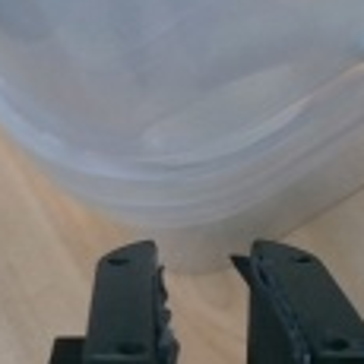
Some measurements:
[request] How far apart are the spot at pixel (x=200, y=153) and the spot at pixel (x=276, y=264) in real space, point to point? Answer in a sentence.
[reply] The straight-line distance between the spot at pixel (x=200, y=153) and the spot at pixel (x=276, y=264) is 25 millimeters.
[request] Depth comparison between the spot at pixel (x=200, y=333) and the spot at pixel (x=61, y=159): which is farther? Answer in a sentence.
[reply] Depth comparison of the spot at pixel (x=200, y=333) and the spot at pixel (x=61, y=159): the farther is the spot at pixel (x=200, y=333).
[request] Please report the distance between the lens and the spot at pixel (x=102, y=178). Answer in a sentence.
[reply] The depth at the spot at pixel (x=102, y=178) is 119 millimeters.
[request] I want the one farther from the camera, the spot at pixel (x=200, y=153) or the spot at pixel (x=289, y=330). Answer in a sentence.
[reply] Given the spot at pixel (x=200, y=153) and the spot at pixel (x=289, y=330), the farther one from the lens is the spot at pixel (x=200, y=153).
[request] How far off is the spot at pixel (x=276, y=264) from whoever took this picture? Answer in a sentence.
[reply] The range from the camera to the spot at pixel (x=276, y=264) is 103 millimeters.
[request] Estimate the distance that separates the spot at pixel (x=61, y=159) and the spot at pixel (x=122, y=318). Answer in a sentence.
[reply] Taking depth into account, the spot at pixel (x=61, y=159) and the spot at pixel (x=122, y=318) are 44 millimeters apart.
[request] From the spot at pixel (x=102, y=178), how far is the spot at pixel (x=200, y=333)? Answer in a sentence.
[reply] The distance from the spot at pixel (x=102, y=178) to the spot at pixel (x=200, y=333) is 105 millimeters.
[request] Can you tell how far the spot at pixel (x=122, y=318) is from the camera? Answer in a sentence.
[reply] Relative to the camera, the spot at pixel (x=122, y=318) sits at a depth of 84 millimeters.
